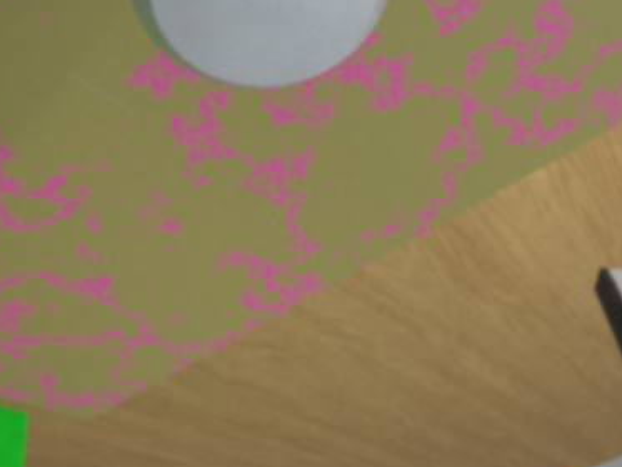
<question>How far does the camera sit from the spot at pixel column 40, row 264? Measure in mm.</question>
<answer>Approx. 391 mm</answer>
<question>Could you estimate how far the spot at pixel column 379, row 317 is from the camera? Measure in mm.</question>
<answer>Approx. 2149 mm</answer>
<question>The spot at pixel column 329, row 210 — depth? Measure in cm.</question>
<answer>Approx. 40.1 cm</answer>
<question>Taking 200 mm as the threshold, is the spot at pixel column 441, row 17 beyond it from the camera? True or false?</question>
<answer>True</answer>
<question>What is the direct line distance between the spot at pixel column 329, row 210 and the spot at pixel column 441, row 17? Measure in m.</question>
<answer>Approx. 0.139 m</answer>
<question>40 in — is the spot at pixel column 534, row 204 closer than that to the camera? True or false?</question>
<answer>False</answer>
